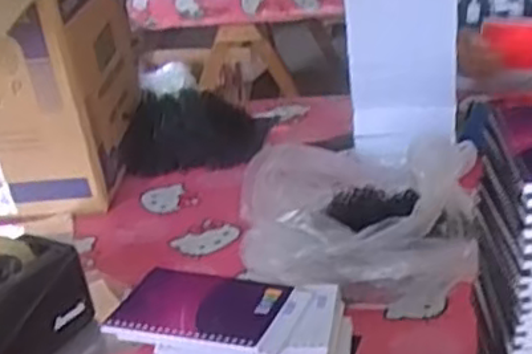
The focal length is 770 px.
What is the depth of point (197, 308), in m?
0.58
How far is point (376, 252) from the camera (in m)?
0.80
